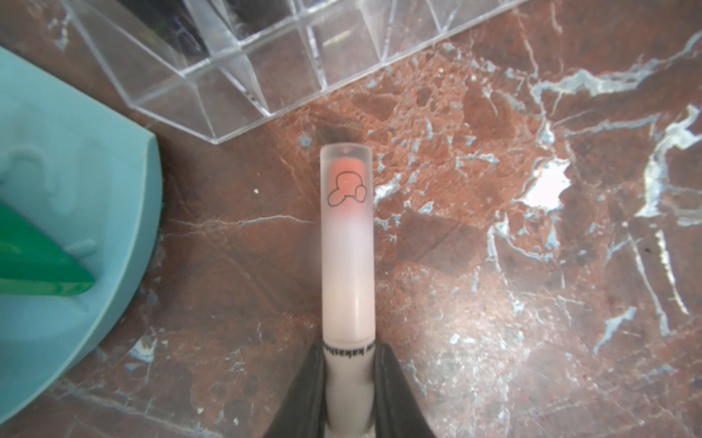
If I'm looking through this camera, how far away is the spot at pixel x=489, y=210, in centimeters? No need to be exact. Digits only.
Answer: 10
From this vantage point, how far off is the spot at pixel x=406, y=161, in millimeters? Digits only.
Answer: 96
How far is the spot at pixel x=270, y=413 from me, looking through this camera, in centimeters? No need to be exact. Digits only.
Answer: 10
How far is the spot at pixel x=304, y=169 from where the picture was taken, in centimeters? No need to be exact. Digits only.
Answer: 10
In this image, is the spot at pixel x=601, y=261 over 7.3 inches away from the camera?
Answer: No
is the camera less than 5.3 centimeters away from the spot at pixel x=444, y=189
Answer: No
